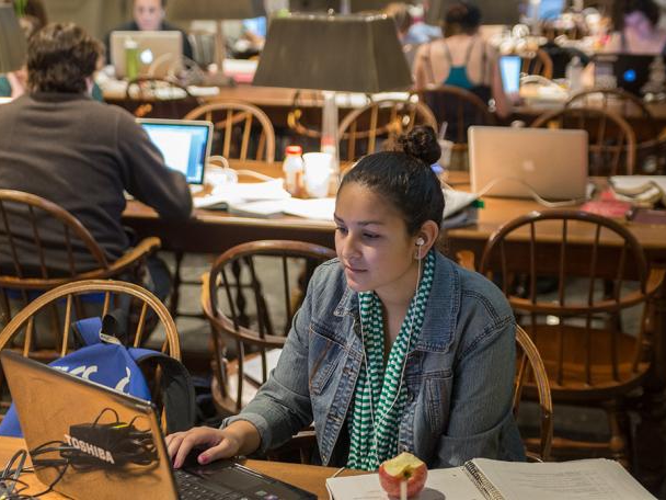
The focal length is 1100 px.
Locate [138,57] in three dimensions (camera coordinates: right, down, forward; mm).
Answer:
(-1078, -1066, 6092)

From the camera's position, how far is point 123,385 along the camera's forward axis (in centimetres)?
191

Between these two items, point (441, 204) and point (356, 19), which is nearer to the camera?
point (441, 204)

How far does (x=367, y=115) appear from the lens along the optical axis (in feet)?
17.5

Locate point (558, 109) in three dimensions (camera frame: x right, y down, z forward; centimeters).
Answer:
(109, -68, 536)

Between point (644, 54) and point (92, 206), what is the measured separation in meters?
3.49

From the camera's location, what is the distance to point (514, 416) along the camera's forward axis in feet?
6.27

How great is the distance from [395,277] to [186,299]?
120 inches

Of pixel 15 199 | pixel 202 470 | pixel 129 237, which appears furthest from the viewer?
pixel 129 237

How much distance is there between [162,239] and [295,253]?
103cm

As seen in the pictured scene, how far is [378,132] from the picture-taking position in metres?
5.02

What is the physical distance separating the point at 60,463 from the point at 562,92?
4.52m

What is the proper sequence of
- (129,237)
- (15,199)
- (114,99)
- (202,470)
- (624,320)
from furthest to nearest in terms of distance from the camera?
(114,99) > (624,320) > (129,237) > (15,199) > (202,470)

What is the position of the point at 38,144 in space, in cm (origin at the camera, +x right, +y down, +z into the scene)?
(-83, -30, 310)

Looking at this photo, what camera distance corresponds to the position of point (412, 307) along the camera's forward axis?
5.93 ft

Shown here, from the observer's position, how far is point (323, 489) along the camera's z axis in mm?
1640

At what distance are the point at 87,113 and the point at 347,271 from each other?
1.57 m

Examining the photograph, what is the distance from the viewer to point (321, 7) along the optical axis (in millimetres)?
11773

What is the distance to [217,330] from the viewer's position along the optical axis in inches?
105

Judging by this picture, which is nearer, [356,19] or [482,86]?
[356,19]

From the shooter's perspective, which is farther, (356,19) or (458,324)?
(356,19)

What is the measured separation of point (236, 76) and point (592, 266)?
162 inches

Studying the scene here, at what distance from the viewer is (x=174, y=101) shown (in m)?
5.40
